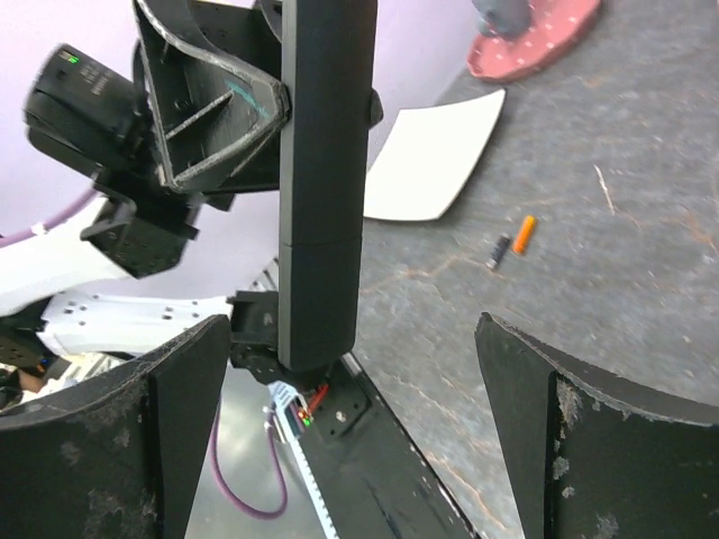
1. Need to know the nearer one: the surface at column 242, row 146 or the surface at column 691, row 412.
The surface at column 691, row 412 is in front.
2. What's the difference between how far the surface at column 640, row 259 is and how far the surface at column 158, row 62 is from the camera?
Roughly 6.7 inches.
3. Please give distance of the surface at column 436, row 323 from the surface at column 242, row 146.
14.1 inches
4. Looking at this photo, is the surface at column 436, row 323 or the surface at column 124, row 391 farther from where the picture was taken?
The surface at column 436, row 323, by depth.
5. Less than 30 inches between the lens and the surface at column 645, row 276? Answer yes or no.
Yes
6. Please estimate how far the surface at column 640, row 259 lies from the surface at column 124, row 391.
Approximately 16.1 inches.
